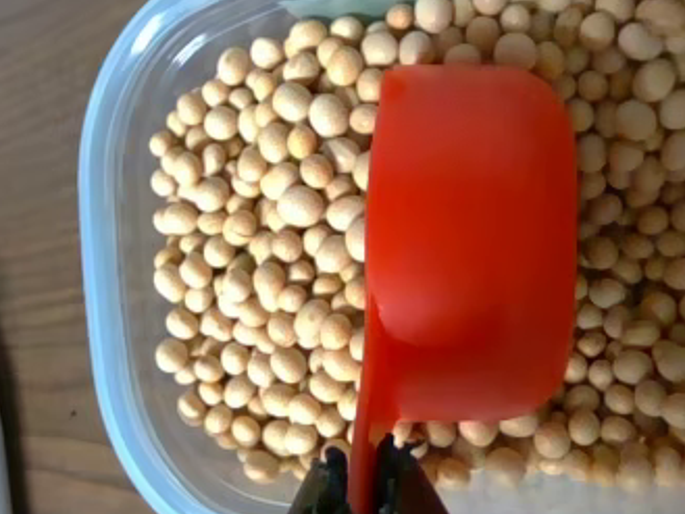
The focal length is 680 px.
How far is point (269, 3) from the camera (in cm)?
13.2
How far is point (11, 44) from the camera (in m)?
0.27
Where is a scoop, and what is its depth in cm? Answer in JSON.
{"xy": [469, 207], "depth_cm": 9.6}
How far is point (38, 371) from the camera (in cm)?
26.4
